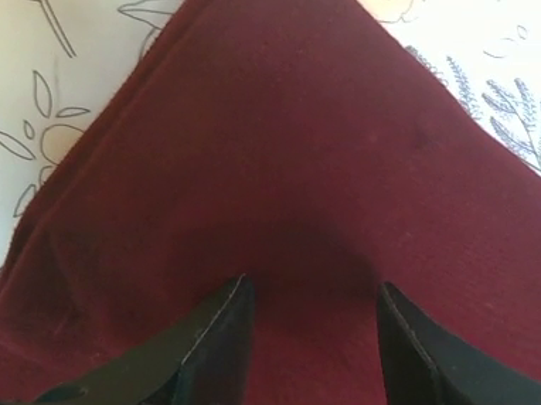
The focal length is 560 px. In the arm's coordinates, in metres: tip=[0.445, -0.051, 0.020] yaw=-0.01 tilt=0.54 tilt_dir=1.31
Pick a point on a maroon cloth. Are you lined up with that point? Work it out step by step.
Maroon cloth: at (279, 146)
Going straight down, the gripper lands at: (307, 287)
Error right in the picture ≈ -0.007 m
Error up in the picture ≈ 0.039 m
Picture right, in the arm's axes = (cos(yaw), sin(yaw)) = (cos(-0.01), sin(-0.01)) = (1.000, -0.010)
Picture up, in the arm's axes = (-sin(yaw), cos(yaw)) = (0.010, 1.000)
Move = error right · picture right + error up · picture up = -0.007 · (1.000, -0.010) + 0.039 · (0.010, 1.000) = (-0.007, 0.039) m
Target = tip + move = (0.445, -0.051) + (-0.007, 0.039) = (0.438, -0.012) m
Distance to move = √((-0.007)² + 0.039²) = 0.040 m
Lined up (within 0.02 m)? 0.040 ≥ 0.02, so no
